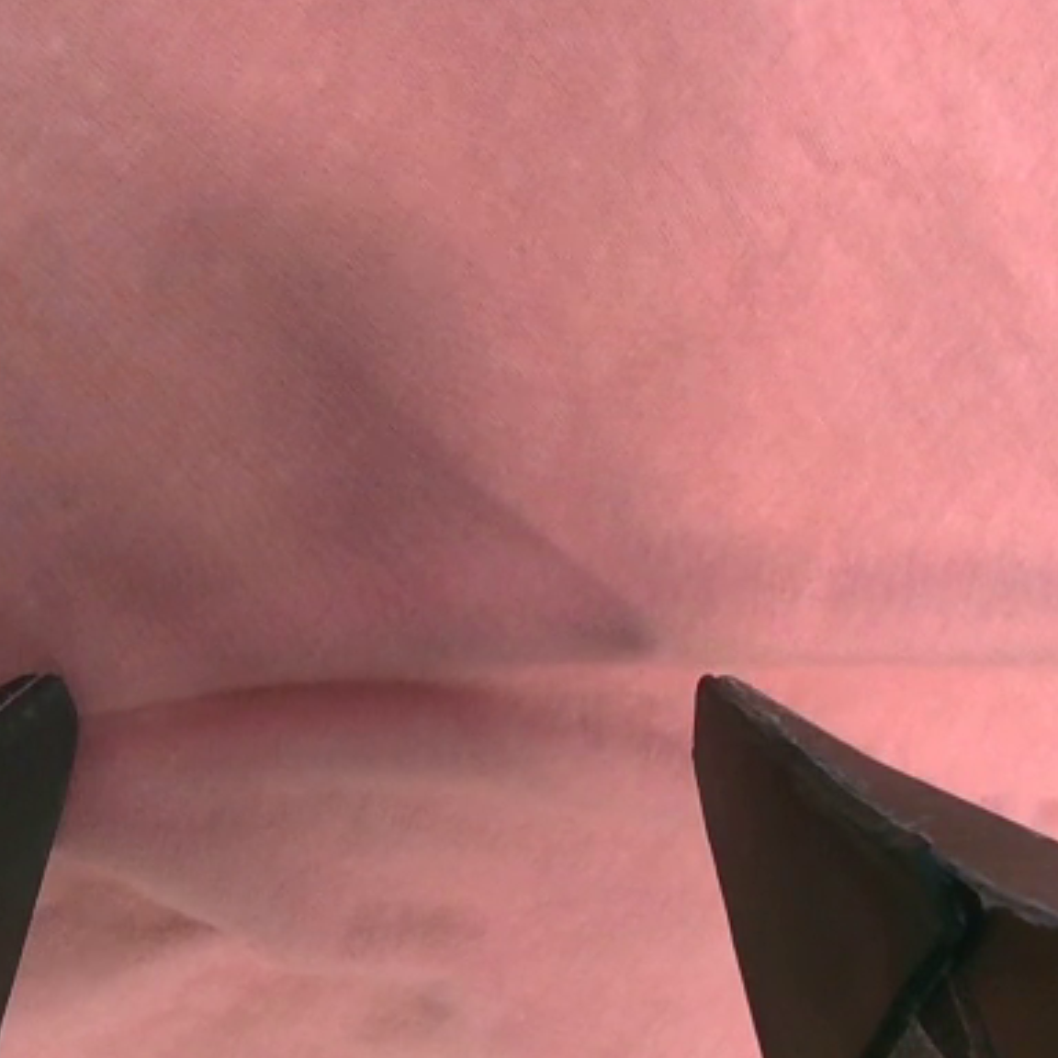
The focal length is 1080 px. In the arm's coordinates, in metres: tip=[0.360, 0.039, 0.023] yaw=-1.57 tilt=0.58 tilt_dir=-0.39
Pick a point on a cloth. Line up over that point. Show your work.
Cloth: pixel (384, 318)
Going straight down, the gripper lands at: (365, 672)
Offset right in the image ≈ 0.003 m
Offset up in the image ≈ 0.051 m
Image right, in the arm's axes = (cos(yaw), sin(yaw)) = (cos(-1.57), sin(-1.57)) = (0.001, -1.000)
Image up, in the arm's axes = (-sin(yaw), cos(yaw)) = (1.000, 0.001)
Move = offset right × image right + offset up × image up = 0.003 × (0.001, -1.000) + 0.051 × (1.000, 0.001) = (0.051, -0.003) m
New position = tip + move = (0.360, 0.039) + (0.051, -0.003) = (0.411, 0.036) m
Length of the move = √(0.051² + (-0.003)²) = 0.051 m
Lined up before the move (within 0.02 m)? 0.051 ≥ 0.02, so no
